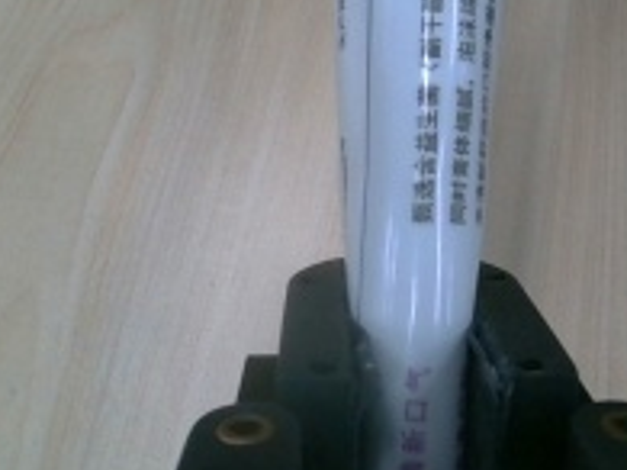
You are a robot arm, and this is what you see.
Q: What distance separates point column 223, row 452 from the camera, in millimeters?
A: 67 millimeters
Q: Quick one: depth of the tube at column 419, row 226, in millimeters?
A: 79 millimeters
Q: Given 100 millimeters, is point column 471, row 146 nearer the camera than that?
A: yes
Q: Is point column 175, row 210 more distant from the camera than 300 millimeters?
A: no
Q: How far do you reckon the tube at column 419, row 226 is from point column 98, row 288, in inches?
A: 5 inches
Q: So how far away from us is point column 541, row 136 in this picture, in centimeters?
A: 20 centimeters
